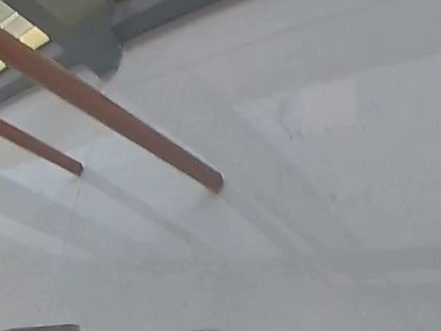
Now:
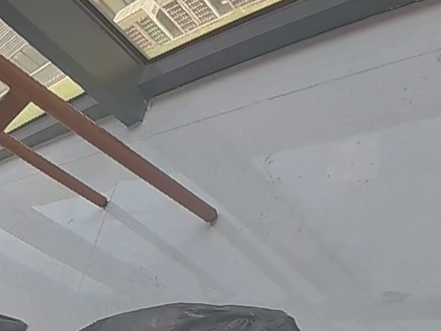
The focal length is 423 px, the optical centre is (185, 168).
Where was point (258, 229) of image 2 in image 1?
[278, 194]
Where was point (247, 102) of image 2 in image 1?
[248, 39]
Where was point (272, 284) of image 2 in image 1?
[304, 264]
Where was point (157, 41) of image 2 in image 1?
out of view
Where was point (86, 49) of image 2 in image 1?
out of view
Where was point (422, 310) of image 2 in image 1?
out of view
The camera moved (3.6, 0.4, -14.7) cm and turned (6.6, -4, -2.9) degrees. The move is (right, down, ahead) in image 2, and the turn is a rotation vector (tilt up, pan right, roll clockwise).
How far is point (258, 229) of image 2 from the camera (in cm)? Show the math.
In image 1: (278, 194)
Lens distortion: small
With the camera's turn undone = (278, 194) rotated by (-6.6, 4, 2.9) degrees = (308, 250)
Disparity in x = 308 - 258 = 50 px
Pixels from centre = 308 - 185 = 123 px
Depth = (focal length * move right - pixels from centre * move ahead) / disparity = (423 * 3.6 - 123 * (-14.7)) / 50 = (1522.8 - (-1808.1)) / 50 = 3330.9 / 50 = 66.6 cm
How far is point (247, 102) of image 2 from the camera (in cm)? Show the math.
In image 1: (248, 39)
Lens distortion: small
With the camera's turn undone = (248, 39) rotated by (-6.6, 4, 2.9) degrees = (282, 93)
Disparity in x = 282 - 247 = 35 px
Pixels from centre = 282 - 185 = 97 px
Depth = (focal length * move right - pixels from centre * move ahead) / disparity = (423 * 3.6 - 97 * (-14.7)) / 35 = (1522.8 - (-1425.9)) / 35 = 2948.7 / 35 = 84.2 cm
